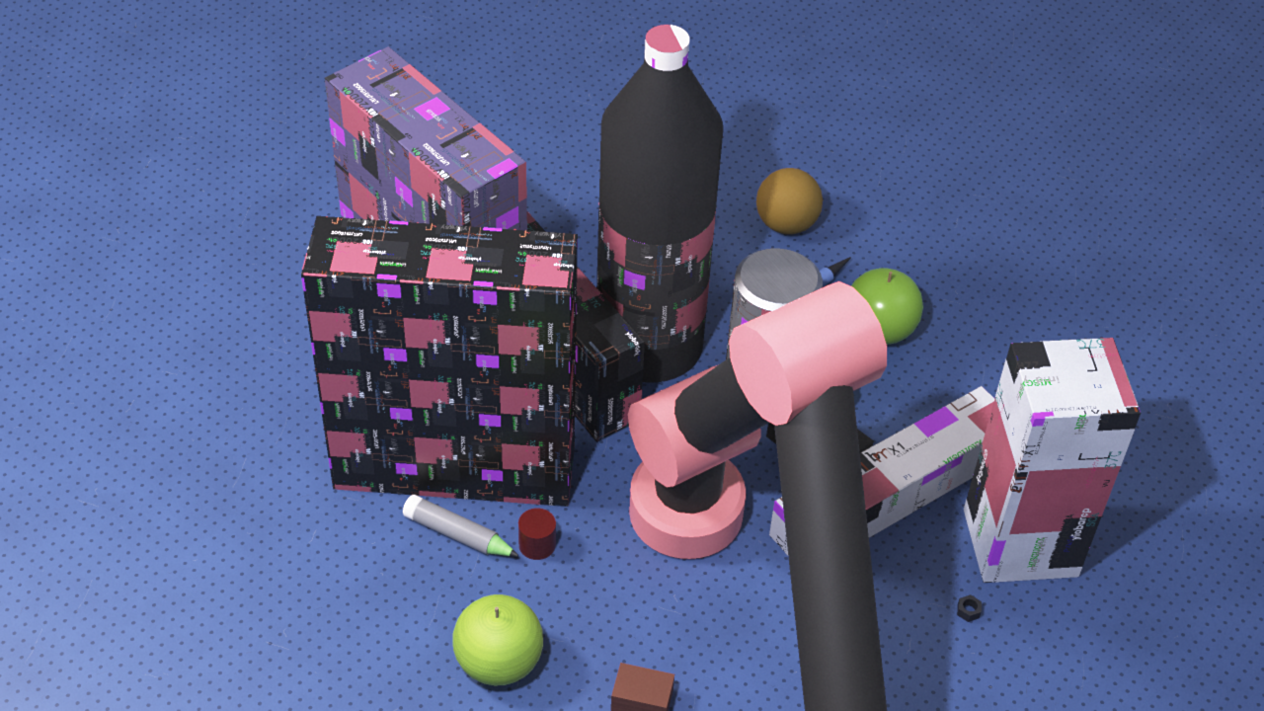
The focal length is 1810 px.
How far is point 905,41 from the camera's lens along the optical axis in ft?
5.720

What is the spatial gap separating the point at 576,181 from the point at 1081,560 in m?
0.559

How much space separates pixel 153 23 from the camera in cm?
172.5

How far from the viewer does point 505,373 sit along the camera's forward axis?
125.1cm

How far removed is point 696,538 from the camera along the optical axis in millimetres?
1311

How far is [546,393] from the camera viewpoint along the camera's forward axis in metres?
1.264

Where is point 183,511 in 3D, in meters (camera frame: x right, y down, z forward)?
(-0.334, 0.116, 1.347)

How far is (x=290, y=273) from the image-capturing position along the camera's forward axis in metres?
1.513

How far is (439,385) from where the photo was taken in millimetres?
1265

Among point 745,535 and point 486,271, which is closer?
point 486,271

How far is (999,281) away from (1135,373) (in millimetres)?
139

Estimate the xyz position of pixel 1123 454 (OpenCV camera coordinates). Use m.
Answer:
(0.332, 0.067, 1.225)

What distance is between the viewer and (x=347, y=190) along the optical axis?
1.411 meters

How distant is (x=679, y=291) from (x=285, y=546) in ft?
1.145

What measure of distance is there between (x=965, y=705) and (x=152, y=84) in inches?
36.53

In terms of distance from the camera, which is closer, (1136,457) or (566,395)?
(566,395)

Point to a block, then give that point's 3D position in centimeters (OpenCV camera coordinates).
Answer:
(642, 689), at (0.7, 22.8, 123.5)

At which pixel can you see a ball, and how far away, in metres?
(789,200), 1.521 metres

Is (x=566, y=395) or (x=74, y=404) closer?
(x=566, y=395)
